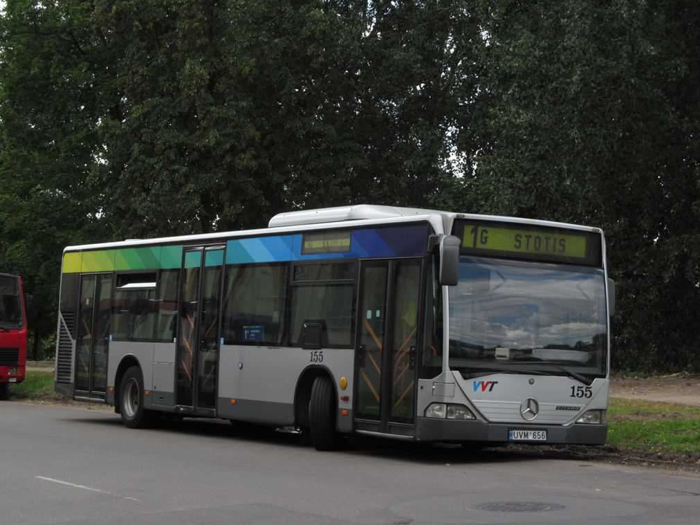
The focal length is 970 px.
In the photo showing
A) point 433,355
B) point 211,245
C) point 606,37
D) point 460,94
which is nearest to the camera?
point 433,355

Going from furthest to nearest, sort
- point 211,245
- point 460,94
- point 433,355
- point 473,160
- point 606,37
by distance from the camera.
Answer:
point 460,94, point 473,160, point 606,37, point 211,245, point 433,355

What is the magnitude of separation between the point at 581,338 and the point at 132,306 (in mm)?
8829

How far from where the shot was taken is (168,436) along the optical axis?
52.0ft

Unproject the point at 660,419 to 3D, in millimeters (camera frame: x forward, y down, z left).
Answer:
(15053, 2440, -4831)

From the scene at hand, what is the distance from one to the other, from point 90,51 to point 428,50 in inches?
516

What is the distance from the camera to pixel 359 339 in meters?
12.5

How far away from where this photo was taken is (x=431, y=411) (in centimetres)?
1139

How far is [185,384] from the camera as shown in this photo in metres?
16.0

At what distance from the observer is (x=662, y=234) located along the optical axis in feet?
86.2

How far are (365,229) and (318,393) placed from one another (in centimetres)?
228

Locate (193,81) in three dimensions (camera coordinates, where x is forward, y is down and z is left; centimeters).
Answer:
(3091, -579, 500)

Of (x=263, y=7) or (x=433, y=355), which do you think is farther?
(x=263, y=7)

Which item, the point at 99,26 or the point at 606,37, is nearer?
the point at 606,37

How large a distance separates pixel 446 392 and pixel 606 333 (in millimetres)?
2442

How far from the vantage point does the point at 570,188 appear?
22.8 metres

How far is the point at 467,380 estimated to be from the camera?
11.5 metres

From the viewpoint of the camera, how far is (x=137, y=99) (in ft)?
109

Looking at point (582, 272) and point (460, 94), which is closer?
point (582, 272)

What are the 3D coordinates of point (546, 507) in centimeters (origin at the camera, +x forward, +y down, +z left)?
(816, 206, -165)

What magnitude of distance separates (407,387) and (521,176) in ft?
43.5

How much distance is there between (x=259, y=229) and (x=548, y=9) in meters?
12.7

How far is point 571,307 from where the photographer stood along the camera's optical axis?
12135 millimetres
